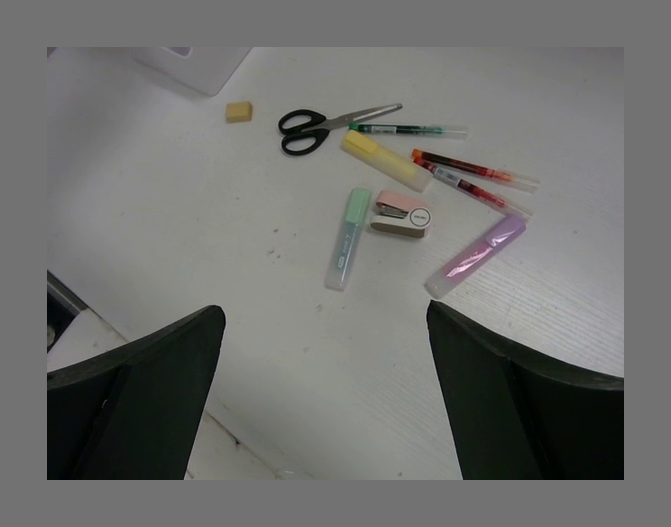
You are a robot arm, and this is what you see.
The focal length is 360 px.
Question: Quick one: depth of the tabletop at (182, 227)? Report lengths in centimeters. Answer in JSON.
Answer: {"result_cm": 45.0}

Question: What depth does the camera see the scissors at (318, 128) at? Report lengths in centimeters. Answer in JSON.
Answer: {"result_cm": 44.7}

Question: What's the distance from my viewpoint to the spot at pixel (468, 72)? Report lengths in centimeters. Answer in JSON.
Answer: {"result_cm": 43.7}

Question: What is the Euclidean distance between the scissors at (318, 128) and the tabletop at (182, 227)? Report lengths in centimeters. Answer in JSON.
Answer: {"result_cm": 21.1}

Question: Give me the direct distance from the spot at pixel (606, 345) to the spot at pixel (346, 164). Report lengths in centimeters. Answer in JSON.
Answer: {"result_cm": 32.9}

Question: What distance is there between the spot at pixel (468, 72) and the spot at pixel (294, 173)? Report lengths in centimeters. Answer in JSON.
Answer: {"result_cm": 24.9}

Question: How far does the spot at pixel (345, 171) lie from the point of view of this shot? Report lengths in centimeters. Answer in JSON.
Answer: {"result_cm": 43.0}

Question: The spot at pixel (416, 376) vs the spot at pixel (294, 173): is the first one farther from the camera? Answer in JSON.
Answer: {"result": false}

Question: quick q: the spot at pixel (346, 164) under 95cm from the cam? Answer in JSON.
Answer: {"result": true}

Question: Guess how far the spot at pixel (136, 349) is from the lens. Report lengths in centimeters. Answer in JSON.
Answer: {"result_cm": 9.5}

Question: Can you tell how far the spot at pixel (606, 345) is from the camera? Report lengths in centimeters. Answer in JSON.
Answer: {"result_cm": 33.4}

